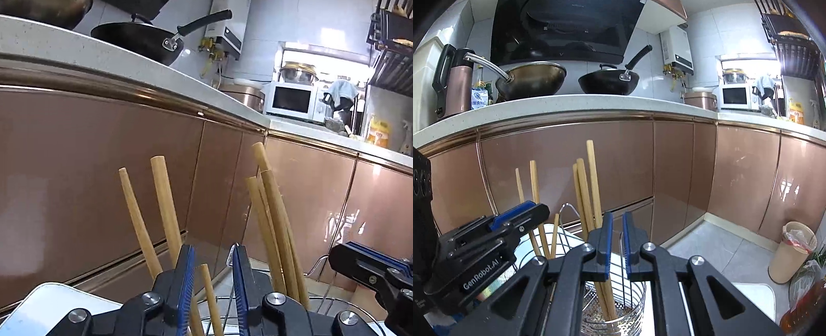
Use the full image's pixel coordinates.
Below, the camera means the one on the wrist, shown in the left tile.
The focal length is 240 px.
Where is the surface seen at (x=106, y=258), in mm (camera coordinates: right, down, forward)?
(-191, 167, 401)

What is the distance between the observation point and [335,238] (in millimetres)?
985

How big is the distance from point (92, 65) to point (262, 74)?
1.579 metres

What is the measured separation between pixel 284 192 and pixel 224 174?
1.472 ft

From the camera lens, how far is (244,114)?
80.3cm

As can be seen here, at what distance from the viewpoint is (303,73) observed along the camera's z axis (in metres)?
1.541

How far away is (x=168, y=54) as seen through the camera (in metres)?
0.681

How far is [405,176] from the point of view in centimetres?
80.1

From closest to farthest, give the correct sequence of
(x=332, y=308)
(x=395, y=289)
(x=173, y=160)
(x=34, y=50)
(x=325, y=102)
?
1. (x=395, y=289)
2. (x=34, y=50)
3. (x=173, y=160)
4. (x=332, y=308)
5. (x=325, y=102)

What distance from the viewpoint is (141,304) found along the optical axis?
7.2cm

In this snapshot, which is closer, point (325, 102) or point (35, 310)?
point (35, 310)

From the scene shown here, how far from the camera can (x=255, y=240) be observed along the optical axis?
3.904 ft

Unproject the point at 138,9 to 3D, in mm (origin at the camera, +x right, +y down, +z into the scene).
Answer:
(-307, -715, 871)

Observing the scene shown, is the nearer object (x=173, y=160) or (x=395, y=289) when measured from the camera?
(x=395, y=289)

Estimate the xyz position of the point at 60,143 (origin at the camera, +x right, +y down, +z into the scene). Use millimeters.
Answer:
(-196, -36, 280)

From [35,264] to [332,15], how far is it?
2.096m

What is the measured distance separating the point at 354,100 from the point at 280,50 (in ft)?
2.272

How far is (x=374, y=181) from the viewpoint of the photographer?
0.886m

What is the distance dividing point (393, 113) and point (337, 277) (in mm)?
1120

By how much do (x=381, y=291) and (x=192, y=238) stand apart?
64.1cm

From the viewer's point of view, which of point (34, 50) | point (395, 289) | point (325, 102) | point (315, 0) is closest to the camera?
point (395, 289)

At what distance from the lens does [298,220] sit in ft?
3.527

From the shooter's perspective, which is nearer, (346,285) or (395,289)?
(395,289)
